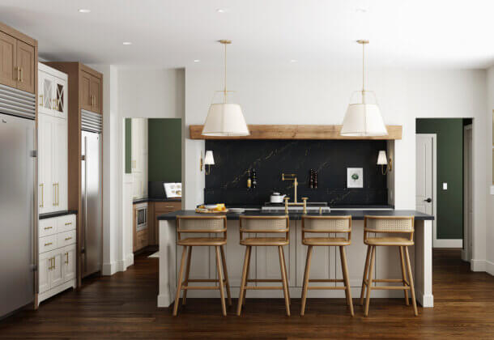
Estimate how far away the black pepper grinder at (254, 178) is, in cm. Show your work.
Endpoints: (253, 169), (254, 188)
Actual size ≈ 28.0 cm
Size in pixels = sqrt((254 - 253)^2 + (188 - 169)^2) = 19 px
Focal length ≈ 460 px
Depth = focal length * actual size / size in pixels = 460 * 28.0 / 19 = 677.9 cm
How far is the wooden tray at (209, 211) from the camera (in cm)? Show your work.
Endpoints: (195, 211), (228, 211)
Actual size ≈ 35.1 cm
Size in pixels = 228 - 195 = 33 px
Depth = focal length * actual size / size in pixels = 460 * 35.1 / 33 = 489.3 cm
